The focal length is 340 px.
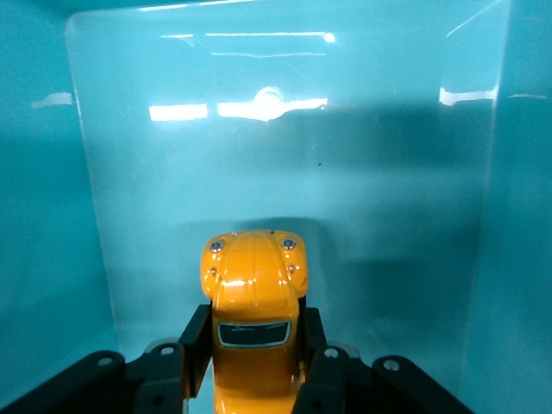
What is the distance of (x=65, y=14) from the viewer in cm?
17.0

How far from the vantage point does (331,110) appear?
172 mm

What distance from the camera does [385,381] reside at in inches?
4.01

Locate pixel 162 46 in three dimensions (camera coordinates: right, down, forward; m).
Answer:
(-0.061, -0.086, 0.174)

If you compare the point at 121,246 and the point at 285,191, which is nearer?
the point at 285,191

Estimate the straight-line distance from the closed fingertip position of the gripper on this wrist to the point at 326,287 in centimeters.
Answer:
5.4

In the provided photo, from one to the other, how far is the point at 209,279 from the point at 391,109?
0.121 metres

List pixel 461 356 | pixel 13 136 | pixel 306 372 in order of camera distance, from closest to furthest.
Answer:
pixel 306 372, pixel 13 136, pixel 461 356

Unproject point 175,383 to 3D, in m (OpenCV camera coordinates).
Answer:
(-0.029, 0.048, 0.093)

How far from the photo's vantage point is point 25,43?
15.5 cm

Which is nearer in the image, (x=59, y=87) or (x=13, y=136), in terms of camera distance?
(x=13, y=136)

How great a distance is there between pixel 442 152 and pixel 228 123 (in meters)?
0.113

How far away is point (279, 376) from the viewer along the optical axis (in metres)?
0.133

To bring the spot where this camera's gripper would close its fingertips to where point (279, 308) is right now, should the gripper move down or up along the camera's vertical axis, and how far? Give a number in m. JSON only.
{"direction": "up", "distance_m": 0.023}

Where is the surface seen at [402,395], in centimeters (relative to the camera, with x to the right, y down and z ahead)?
(3.5, 5.3, 9.5)

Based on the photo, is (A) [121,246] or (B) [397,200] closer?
(B) [397,200]

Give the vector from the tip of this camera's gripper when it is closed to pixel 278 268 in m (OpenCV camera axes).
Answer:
(0.010, -0.038, -0.023)

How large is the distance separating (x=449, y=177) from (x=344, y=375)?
11.7cm

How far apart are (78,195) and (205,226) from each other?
0.074 metres

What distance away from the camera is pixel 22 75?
6.07 inches

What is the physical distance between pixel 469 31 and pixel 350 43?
54 millimetres

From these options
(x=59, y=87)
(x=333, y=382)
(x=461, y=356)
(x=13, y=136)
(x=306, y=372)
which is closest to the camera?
(x=333, y=382)

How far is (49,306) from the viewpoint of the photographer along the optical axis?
17.1cm

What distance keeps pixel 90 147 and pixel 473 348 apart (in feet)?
0.816

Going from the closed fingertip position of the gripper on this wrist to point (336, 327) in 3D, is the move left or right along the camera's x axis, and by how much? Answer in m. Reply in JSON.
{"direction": "right", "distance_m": 0.046}

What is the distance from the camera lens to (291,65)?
0.555 ft

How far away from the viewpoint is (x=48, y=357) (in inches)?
6.73
